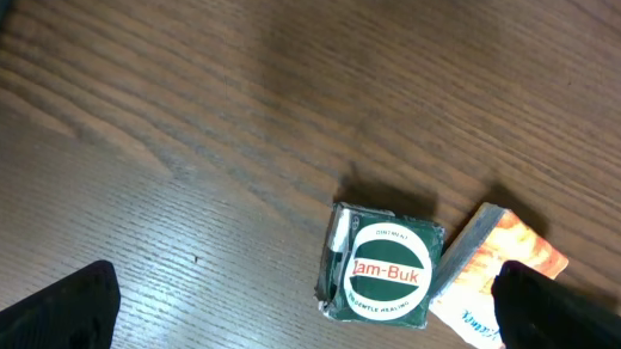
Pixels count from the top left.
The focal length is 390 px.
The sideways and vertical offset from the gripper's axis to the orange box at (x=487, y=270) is 11 cm to the right and 9 cm down.
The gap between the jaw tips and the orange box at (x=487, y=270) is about 17 cm.
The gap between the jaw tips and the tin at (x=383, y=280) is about 13 cm.
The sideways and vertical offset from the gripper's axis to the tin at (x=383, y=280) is 5 cm to the right and 9 cm down.
